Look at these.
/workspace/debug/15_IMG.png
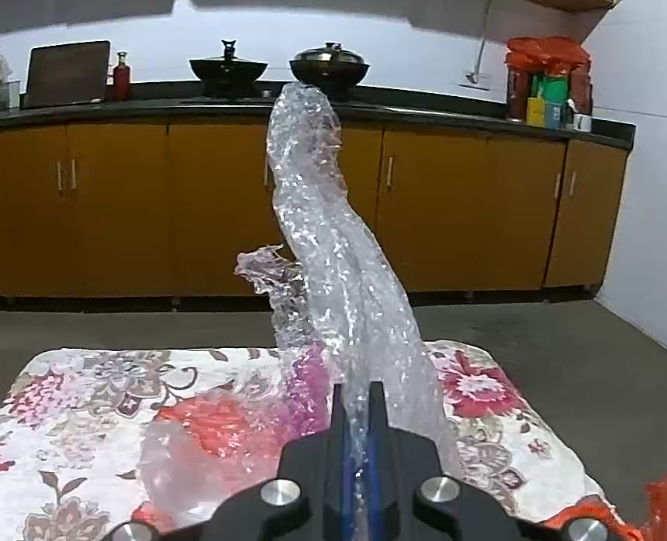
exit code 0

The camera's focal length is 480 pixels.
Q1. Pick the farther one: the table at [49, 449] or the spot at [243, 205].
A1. It would be the spot at [243, 205].

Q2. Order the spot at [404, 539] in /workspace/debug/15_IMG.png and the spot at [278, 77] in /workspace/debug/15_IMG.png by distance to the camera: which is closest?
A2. The spot at [404, 539] in /workspace/debug/15_IMG.png.

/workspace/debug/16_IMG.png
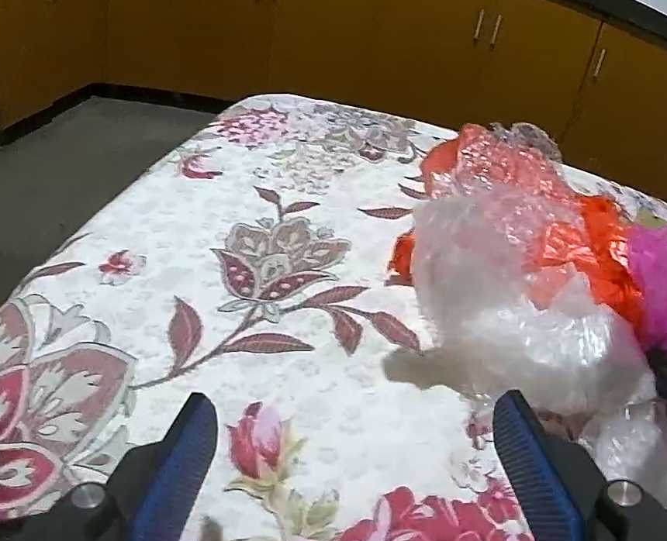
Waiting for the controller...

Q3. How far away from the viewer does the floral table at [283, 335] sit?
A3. The floral table at [283, 335] sits about 0.22 metres away.

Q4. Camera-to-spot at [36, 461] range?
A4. Maybe 0.14 metres.

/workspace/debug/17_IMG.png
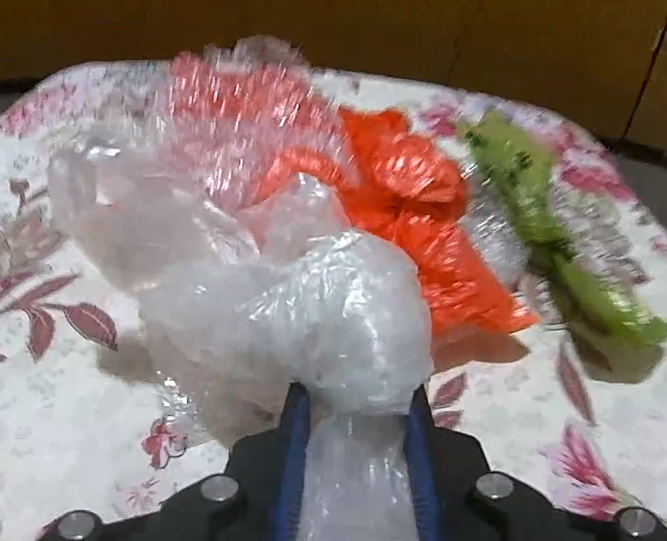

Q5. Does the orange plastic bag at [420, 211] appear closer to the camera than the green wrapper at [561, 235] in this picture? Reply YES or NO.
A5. YES.

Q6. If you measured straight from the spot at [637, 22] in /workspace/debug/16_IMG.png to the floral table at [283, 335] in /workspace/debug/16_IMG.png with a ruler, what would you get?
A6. Close to 1.71 metres.

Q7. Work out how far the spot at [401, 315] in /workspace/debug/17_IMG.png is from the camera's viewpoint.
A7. Approximately 0.12 metres.

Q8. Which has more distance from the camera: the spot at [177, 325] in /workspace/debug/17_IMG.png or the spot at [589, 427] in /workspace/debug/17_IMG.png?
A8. The spot at [589, 427] in /workspace/debug/17_IMG.png is the more distant one.

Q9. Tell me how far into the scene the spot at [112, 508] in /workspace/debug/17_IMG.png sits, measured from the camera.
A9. Close to 0.13 metres.

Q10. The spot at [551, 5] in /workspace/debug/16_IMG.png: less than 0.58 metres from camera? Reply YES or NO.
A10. NO.

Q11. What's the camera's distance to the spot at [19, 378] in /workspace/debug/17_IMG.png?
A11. It's about 0.16 metres away.

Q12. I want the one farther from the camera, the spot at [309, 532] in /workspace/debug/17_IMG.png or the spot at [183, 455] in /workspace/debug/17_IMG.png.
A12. The farther one is the spot at [183, 455] in /workspace/debug/17_IMG.png.

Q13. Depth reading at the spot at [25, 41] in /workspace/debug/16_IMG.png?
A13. It's about 1.27 metres away.

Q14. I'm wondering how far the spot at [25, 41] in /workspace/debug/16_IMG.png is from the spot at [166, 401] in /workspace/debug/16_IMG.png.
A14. About 1.73 metres apart.

